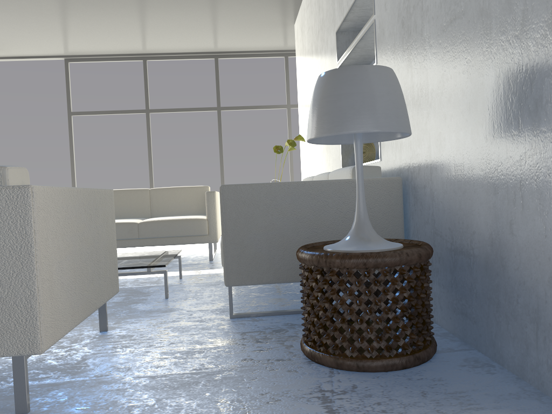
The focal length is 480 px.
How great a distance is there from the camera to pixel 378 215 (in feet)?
6.88

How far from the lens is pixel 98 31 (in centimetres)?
548

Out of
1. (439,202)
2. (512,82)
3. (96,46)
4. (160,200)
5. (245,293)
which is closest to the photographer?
(512,82)

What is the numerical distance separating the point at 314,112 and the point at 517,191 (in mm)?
641

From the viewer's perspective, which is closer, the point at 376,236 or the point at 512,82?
the point at 512,82

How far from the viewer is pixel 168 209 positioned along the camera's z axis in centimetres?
459

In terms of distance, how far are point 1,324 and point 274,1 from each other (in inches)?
174

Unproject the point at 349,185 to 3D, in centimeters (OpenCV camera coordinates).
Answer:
(32, -10, 208)

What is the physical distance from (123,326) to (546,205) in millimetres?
1683

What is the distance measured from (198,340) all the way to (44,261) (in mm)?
729

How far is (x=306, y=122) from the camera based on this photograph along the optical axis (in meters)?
5.02

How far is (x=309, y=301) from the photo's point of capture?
1.55 metres

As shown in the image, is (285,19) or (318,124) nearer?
(318,124)

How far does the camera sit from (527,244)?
4.12ft

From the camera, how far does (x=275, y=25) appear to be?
555 cm

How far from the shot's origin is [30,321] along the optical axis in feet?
4.01

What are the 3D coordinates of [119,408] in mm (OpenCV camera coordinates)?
(-408, 527, 1251)

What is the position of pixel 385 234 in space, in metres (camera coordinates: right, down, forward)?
(0.48, 0.12, 2.10)

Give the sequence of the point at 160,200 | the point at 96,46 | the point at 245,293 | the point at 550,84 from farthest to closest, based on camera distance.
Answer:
the point at 96,46 → the point at 160,200 → the point at 245,293 → the point at 550,84

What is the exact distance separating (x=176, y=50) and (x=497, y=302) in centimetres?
580

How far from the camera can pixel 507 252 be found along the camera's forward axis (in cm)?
135

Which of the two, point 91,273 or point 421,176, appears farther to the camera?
point 421,176

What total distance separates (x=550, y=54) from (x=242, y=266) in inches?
53.7
